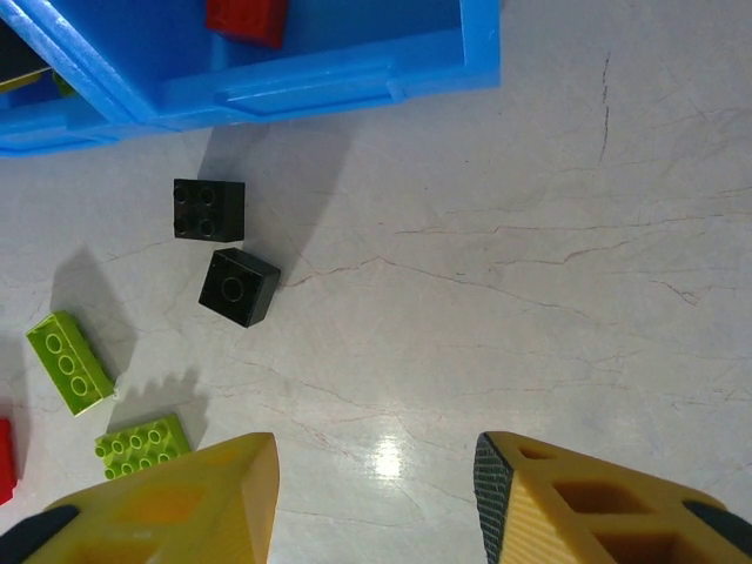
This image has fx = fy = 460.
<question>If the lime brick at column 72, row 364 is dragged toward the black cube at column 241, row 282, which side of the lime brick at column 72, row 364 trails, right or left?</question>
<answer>left</answer>
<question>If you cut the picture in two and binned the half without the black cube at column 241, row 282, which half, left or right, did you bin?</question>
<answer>right</answer>
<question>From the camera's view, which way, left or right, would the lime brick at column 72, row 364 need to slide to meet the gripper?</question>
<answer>right</answer>
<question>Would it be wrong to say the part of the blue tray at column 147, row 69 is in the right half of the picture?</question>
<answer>yes</answer>
